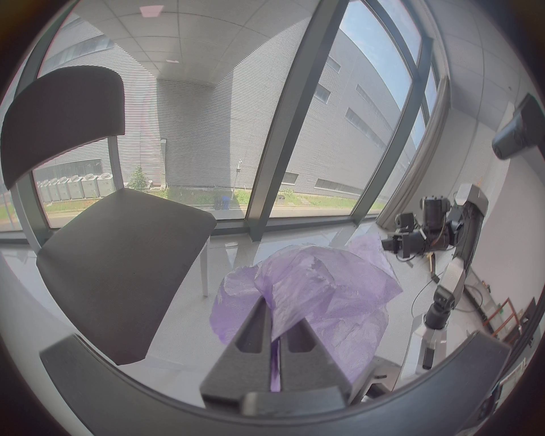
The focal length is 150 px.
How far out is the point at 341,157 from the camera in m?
1.086

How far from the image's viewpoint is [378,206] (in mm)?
2070

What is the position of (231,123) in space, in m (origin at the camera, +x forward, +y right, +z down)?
(0.625, -0.197, -0.465)

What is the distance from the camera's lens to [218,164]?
72.8 cm

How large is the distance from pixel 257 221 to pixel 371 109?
4.297 ft

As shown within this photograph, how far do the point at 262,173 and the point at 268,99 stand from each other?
0.404 m

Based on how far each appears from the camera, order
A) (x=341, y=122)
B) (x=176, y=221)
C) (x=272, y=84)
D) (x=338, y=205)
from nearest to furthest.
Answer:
(x=176, y=221)
(x=272, y=84)
(x=341, y=122)
(x=338, y=205)

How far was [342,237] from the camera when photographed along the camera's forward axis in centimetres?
140.8

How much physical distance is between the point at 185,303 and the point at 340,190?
1482mm

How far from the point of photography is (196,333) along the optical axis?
0.445 metres

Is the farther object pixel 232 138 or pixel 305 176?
pixel 305 176

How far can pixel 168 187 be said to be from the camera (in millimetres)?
665

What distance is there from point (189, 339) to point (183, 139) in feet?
2.781

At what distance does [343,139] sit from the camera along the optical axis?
983 mm

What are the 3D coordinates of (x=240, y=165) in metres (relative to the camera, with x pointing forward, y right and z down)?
(0.791, -0.174, -0.303)

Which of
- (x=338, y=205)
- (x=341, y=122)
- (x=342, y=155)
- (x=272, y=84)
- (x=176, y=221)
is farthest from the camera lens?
(x=338, y=205)

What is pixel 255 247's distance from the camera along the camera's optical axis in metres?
0.942

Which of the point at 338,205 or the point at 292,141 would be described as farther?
the point at 338,205

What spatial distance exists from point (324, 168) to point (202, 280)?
1.092m

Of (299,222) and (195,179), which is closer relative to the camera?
(195,179)

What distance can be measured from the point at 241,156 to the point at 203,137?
0.224m

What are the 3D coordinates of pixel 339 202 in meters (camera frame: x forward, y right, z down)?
(1.477, 0.719, -0.177)

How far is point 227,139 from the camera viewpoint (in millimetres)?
668
